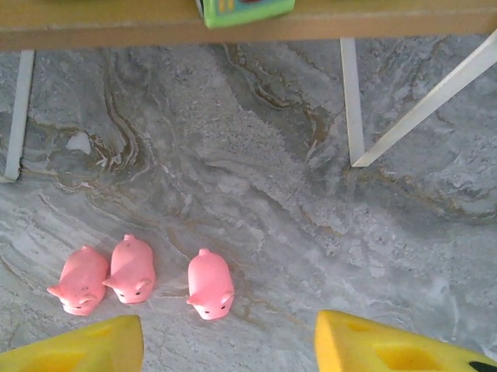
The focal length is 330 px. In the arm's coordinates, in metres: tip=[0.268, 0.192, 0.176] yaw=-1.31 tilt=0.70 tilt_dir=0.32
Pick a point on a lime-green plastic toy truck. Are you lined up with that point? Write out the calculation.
Lime-green plastic toy truck: at (219, 11)
Going straight down, the gripper lands at: (240, 303)
Offset right in the image ≈ 0.000 m
Offset up in the image ≈ 0.092 m
Image right, in the arm's axes = (cos(yaw), sin(yaw)) = (cos(-1.31), sin(-1.31)) = (0.258, -0.966)
Image up, in the arm's axes = (-sin(yaw), cos(yaw)) = (0.966, 0.258)
Move = offset right × image right + offset up × image up = 0.000 × (0.258, -0.966) + 0.092 × (0.966, 0.258) = (0.089, 0.024) m
Goal = tip + move = (0.268, 0.192) + (0.089, 0.024) = (0.357, 0.216) m
Distance to move = √(0.089² + 0.024²) = 0.092 m
Lined up (within 0.02 m)? 0.092 ≥ 0.02, so no
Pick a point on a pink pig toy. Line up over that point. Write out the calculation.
Pink pig toy: at (210, 279)
Going straight down, the gripper lands at: (240, 303)
Offset right in the image ≈ -0.020 m
Offset up in the image ≈ 0.018 m
Image right, in the arm's axes = (cos(yaw), sin(yaw)) = (cos(-1.31), sin(-1.31)) = (0.258, -0.966)
Image up, in the arm's axes = (-sin(yaw), cos(yaw)) = (0.966, 0.258)
Move = offset right × image right + offset up × image up = -0.020 × (0.258, -0.966) + 0.018 × (0.966, 0.258) = (0.012, 0.024) m
Goal = tip + move = (0.268, 0.192) + (0.012, 0.024) = (0.280, 0.216) m
Distance to move = √(0.012² + 0.024²) = 0.027 m
Lined up to begin with (within 0.02 m)? 0.027 ≥ 0.02, so no
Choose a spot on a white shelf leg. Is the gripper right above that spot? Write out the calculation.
White shelf leg: at (482, 58)
Going straight down, the gripper lands at: (240, 303)
Offset right in the image ≈ 0.097 m
Offset up in the image ≈ 0.093 m
Image right, in the arm's axes = (cos(yaw), sin(yaw)) = (cos(-1.31), sin(-1.31)) = (0.258, -0.966)
Image up, in the arm's axes = (-sin(yaw), cos(yaw)) = (0.966, 0.258)
Move = offset right × image right + offset up × image up = 0.097 × (0.258, -0.966) + 0.093 × (0.966, 0.258) = (0.115, -0.070) m
Goal = tip + move = (0.268, 0.192) + (0.115, -0.070) = (0.383, 0.122) m
Distance to move = √(0.115² + (-0.070)²) = 0.135 m
Lined up (within 0.02 m)? 0.135 ≥ 0.02, so no
